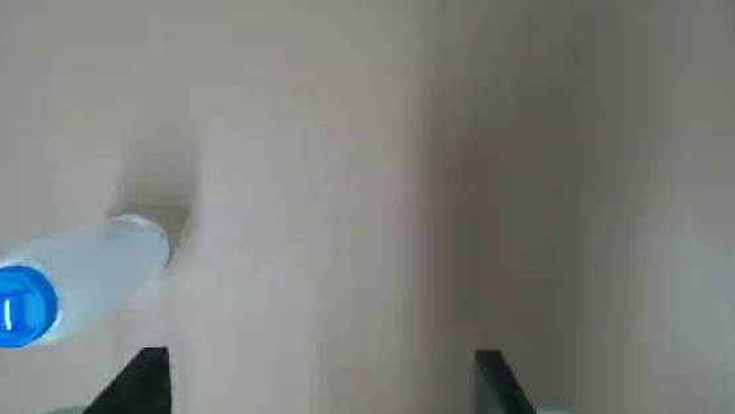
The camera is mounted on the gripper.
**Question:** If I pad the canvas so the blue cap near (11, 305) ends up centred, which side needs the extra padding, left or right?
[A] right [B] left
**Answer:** [B]

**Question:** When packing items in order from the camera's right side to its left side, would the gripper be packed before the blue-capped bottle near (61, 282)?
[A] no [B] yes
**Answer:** [B]

